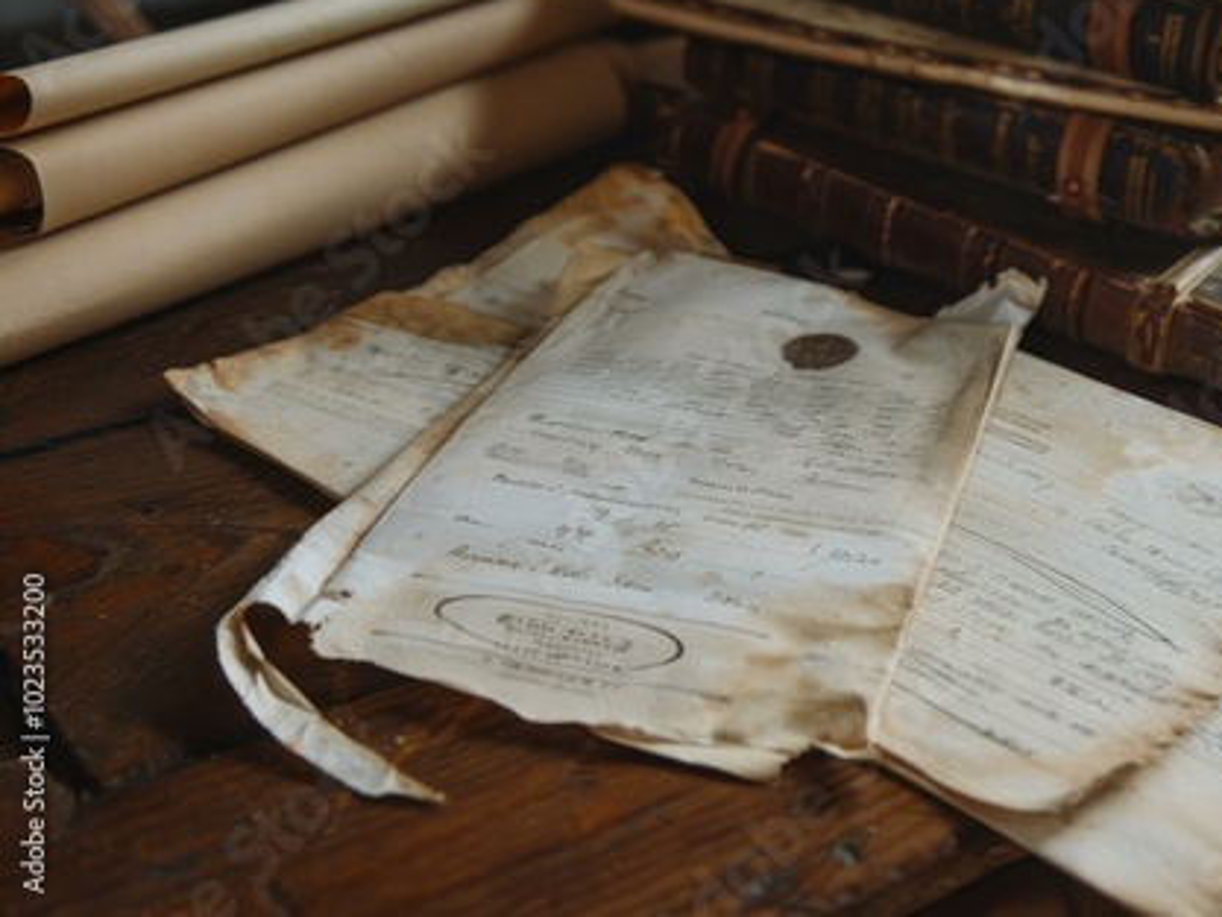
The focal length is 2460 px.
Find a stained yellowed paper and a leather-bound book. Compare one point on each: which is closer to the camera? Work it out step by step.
Stained yellowed paper: at (666, 520), depth ~ 83.6 cm
Leather-bound book: at (1068, 139), depth ~ 95.9 cm
Comparison: 83.6 < 95.9
Closer: stained yellowed paper
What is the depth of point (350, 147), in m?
1.034
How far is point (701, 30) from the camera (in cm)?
105.4
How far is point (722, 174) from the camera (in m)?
1.067
